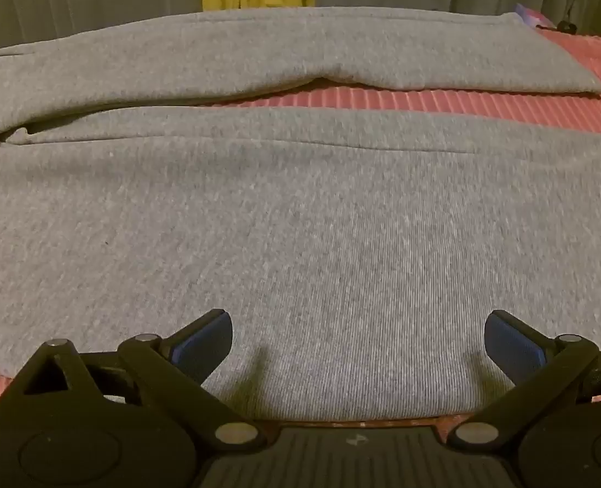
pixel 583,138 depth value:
30.5 cm
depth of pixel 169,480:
4.8 cm
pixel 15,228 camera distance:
23.9 cm
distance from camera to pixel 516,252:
22.5 cm
